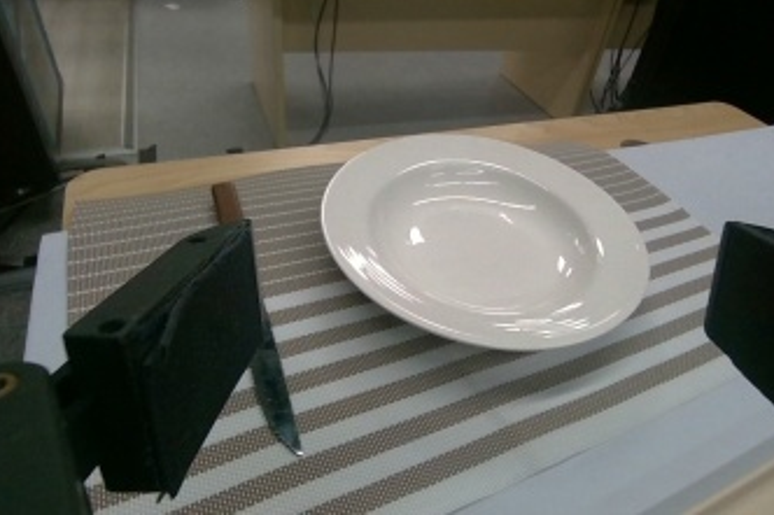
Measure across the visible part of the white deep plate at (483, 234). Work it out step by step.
True span ≈ 20.8 cm
Edge pixels: (322, 201), (647, 283)
Apparent span = √((647 - 322)² + (283 - 201)²) = 335 px
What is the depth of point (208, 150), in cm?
156.1
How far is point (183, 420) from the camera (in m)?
0.069
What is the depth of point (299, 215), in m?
0.361
